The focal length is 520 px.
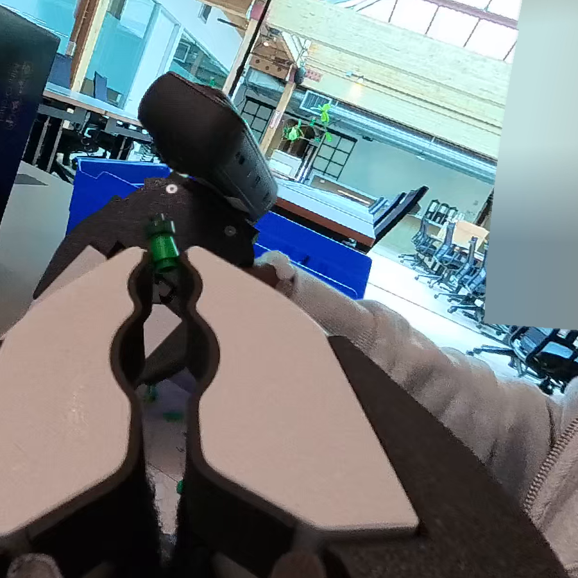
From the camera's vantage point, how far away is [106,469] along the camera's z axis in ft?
0.220

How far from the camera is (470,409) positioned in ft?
1.178

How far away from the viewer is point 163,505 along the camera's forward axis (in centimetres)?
23.5

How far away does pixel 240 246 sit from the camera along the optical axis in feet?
0.866

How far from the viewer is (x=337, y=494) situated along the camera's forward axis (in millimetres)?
71

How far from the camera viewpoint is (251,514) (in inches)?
2.67

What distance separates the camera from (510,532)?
0.071 metres

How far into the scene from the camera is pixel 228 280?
11.1 cm

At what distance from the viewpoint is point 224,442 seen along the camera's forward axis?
0.245 feet
